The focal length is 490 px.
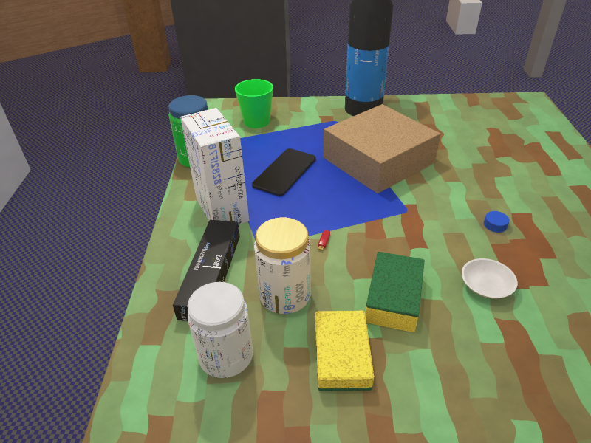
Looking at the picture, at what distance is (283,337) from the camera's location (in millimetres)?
660

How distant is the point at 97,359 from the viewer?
153.7 centimetres

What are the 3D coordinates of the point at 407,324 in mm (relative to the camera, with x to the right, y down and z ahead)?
(149, 138, 651)

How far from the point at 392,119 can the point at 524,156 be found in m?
0.277

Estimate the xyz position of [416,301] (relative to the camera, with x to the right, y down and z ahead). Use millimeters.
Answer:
(161, 107, 650)

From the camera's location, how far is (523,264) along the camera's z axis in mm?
751

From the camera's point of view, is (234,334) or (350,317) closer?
(234,334)

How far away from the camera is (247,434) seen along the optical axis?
22.00 inches

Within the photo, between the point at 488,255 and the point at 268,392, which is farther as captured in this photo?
the point at 488,255

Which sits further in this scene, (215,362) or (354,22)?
(354,22)

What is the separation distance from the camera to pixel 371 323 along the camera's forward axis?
2.199 feet

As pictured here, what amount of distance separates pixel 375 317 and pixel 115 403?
34.6 centimetres

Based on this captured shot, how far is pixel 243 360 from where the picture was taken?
1.982 feet

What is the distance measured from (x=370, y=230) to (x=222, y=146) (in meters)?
0.282

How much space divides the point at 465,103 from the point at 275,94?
1.400 metres

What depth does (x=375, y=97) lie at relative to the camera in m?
1.080

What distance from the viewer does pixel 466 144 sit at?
3.329ft
